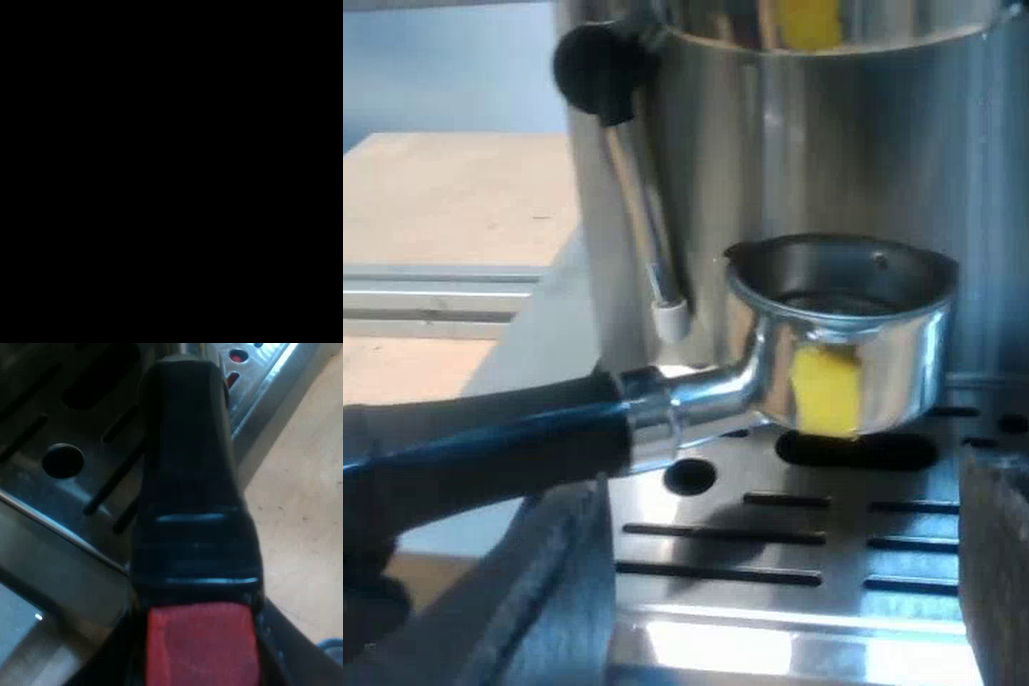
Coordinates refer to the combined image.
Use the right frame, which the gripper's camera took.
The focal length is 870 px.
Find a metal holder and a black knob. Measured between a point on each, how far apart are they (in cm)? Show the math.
Metal holder: at (845, 343), depth ≈ 22.4 cm
Black knob: at (595, 69), depth ≈ 27.0 cm
Gap across the image ≈ 11.2 cm
Depth gap = 27.0 - 22.4 = 4.6 cm
Total distance = sqrt(gap across the image^2 + depth gap^2) = sqrt(11.2^2 + 4.6^2) = 12.1 cm
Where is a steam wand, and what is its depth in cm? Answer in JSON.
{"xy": [642, 216], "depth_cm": 30.7}
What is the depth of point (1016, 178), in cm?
28.6
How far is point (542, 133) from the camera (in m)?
0.702
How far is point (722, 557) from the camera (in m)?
0.268
